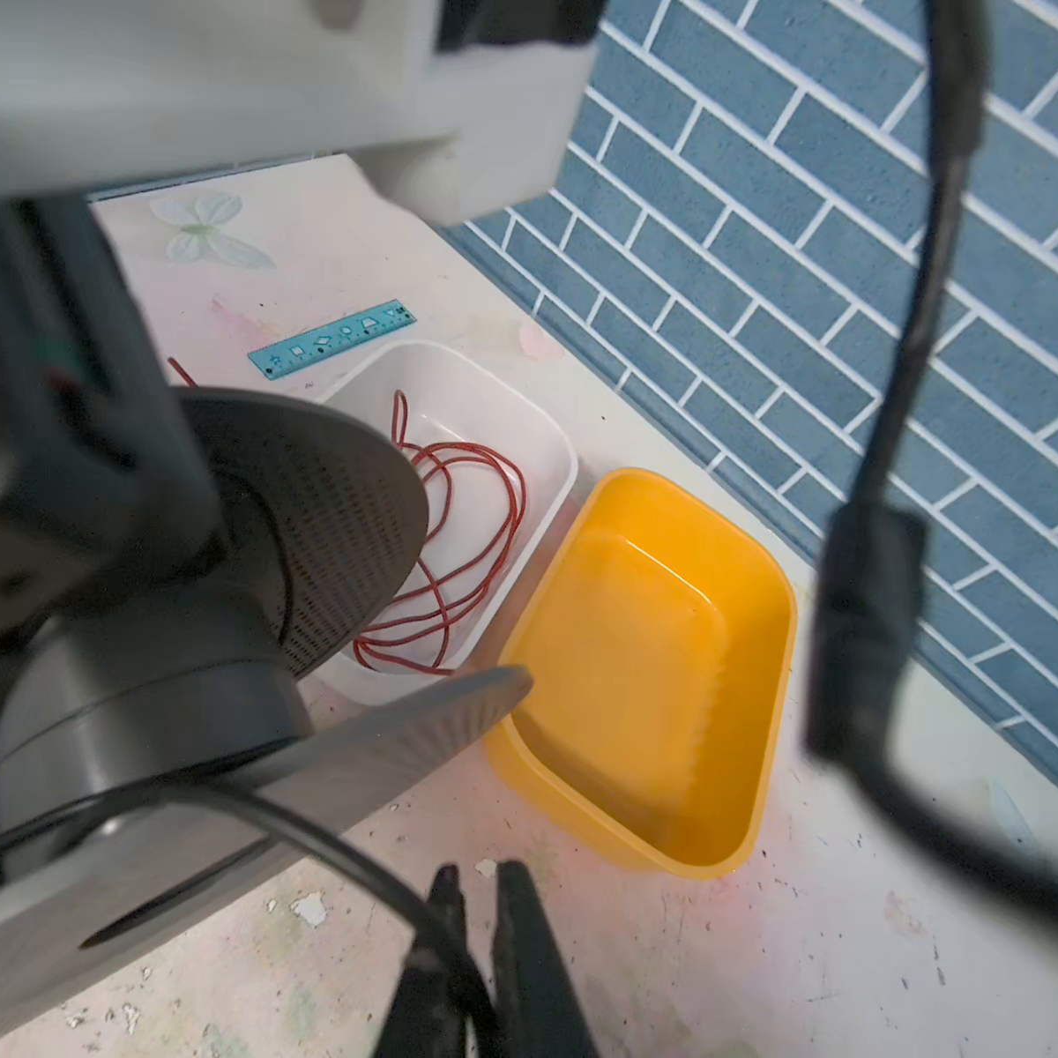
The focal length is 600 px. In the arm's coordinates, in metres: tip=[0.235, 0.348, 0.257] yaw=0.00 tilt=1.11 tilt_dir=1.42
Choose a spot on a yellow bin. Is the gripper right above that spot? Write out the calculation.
Yellow bin: at (651, 641)
Going straight down, the gripper lands at: (325, 975)
Offset right in the image: about 0.212 m
Offset up in the image: about 0.195 m
Image right, in the arm's axes = (cos(yaw), sin(yaw)) = (cos(0.00), sin(0.00)) = (1.000, 0.000)
Image up, in the arm's axes = (-sin(yaw), cos(yaw)) = (0.000, 1.000)
Move = offset right * image right + offset up * image up = 0.212 * (1.000, 0.000) + 0.195 * (0.000, 1.000) = (0.212, 0.195) m
Target = tip + move = (0.235, 0.348) + (0.212, 0.195) = (0.447, 0.543) m
Length of the move = sqrt(0.212^2 + 0.195^2) = 0.288 m
Lined up (within 0.02 m)? 0.288 >= 0.02, so no
